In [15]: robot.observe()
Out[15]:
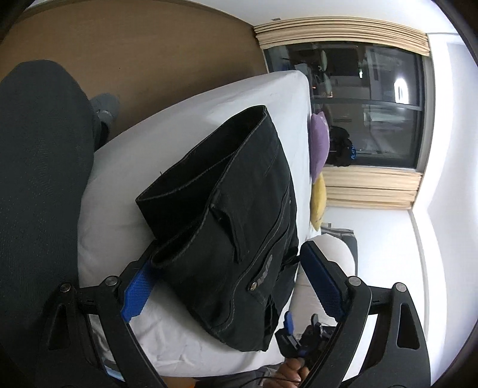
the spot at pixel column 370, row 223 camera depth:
2.89 m
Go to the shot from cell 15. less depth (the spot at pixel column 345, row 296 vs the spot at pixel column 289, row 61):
The spot at pixel column 345, row 296
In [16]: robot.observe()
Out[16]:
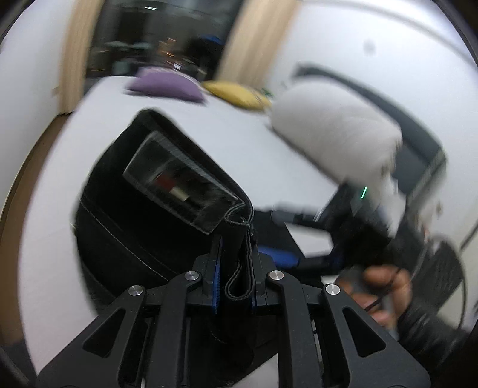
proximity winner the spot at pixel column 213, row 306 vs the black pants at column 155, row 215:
The spot at pixel column 213, row 306
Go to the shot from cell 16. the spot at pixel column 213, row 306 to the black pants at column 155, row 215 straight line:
0.11 m
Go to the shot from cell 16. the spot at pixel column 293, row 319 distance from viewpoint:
0.05 m
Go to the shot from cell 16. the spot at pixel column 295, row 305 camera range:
0.06 m
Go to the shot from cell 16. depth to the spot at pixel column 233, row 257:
0.10 m
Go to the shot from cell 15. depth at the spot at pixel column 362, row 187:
3.01 m
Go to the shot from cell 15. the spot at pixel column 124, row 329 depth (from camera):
0.05 m
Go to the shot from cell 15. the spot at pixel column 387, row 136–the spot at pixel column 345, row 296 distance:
3.95 m
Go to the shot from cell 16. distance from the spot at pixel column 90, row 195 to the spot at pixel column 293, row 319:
0.19 m
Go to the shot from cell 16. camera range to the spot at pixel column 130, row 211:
0.15 m
